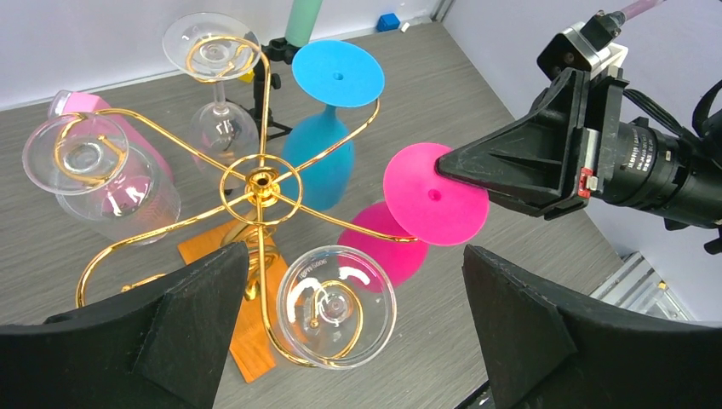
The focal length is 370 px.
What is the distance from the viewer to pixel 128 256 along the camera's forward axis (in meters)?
0.507

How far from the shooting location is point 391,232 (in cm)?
30.9

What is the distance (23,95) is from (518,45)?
92.4 centimetres

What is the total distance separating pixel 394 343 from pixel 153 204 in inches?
16.21

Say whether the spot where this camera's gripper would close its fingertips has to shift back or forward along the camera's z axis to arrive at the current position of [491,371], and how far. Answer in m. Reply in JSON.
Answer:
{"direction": "back", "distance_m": 0.032}

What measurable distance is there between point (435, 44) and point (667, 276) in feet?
2.340

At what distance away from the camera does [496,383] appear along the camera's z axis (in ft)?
0.371

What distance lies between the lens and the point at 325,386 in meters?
0.508

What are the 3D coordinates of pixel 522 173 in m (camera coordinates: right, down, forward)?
(0.112, -0.022, 0.254)

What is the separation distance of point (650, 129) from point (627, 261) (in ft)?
2.123

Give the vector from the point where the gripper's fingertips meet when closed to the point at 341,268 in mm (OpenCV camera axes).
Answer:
(-8, 20, 74)

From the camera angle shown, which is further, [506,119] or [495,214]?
[506,119]

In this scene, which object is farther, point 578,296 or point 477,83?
point 477,83

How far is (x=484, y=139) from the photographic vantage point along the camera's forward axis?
257 millimetres

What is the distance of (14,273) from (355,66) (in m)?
0.504

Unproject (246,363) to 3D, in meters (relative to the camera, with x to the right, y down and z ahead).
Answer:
(-0.149, 0.205, 0.476)

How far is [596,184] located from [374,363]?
416mm

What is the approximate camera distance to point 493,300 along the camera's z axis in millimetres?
115

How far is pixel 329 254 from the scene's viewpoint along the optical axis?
0.730ft

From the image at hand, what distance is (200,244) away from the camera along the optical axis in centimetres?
52.3

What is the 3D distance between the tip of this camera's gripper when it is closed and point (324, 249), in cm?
7.8

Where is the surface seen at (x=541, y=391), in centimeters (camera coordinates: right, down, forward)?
(4.3, 4.4, 8.5)

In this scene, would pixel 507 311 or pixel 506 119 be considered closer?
pixel 507 311

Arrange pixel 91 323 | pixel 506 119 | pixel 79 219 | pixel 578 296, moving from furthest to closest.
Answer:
1. pixel 506 119
2. pixel 79 219
3. pixel 578 296
4. pixel 91 323

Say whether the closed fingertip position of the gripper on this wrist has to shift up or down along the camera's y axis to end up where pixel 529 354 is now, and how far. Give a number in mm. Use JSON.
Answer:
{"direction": "down", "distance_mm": 19}

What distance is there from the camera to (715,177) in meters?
0.243

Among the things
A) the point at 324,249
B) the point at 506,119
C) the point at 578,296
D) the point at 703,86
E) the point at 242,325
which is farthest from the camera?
the point at 506,119
